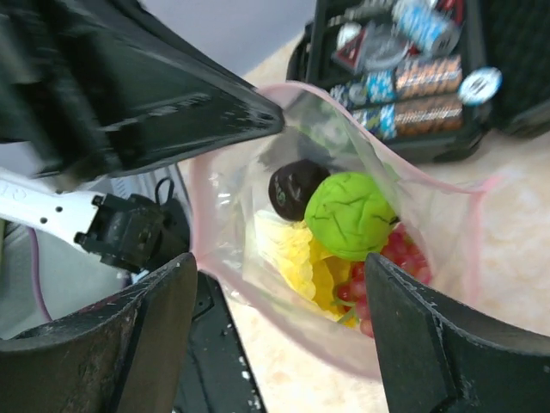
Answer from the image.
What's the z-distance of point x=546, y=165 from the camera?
14.8 inches
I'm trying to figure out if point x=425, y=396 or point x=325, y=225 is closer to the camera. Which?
point x=425, y=396
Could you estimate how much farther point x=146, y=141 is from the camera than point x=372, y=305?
1.7 inches
